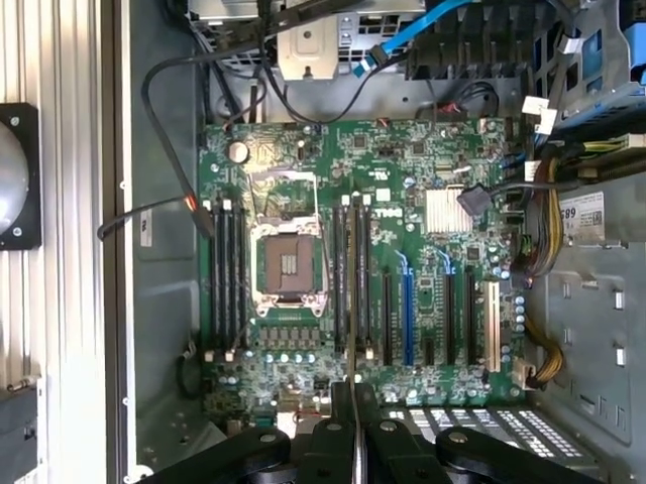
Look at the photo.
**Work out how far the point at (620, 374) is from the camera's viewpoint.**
0.271 metres

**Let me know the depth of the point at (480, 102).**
0.408 metres

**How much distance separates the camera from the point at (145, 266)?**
0.296 metres

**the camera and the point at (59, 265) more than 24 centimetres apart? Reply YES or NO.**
YES

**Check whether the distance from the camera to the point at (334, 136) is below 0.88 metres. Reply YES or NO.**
YES

